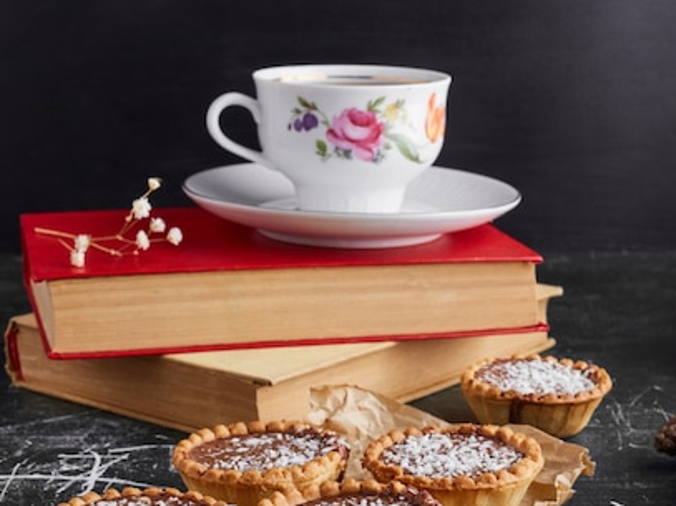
Prompt: If I drew a straight line from the white teacup @ (342, 131) to the red hardcover book @ (264, 287), how long would it be? A rough figure will do. Tell me briefly.
Response: Around 80 mm.

Prompt: Estimate how far from the lens the tan hardcover book @ (254, 375) is. A rough figure will do. Tell me briefly.
Response: Close to 879 mm.

Prompt: Which of the white teacup @ (342, 131) and the white saucer is the physically bigger object? Tell me briefly.
Response: The white saucer, I'd say.

Prompt: How big is the tan hardcover book @ (254, 375) along its longest side? A rough figure will do. Tell me briefly.
Response: 231 mm end to end.

Prompt: What is the depth value of the white saucer? A rough figure will do. Tell me briefly.
Response: Close to 938 mm.

Prompt: Work out how far the white saucer @ (352, 229) is from the tan hardcover book @ (254, 375). A rough figure will do. Tell me briefly.
Response: Just about 96 mm.

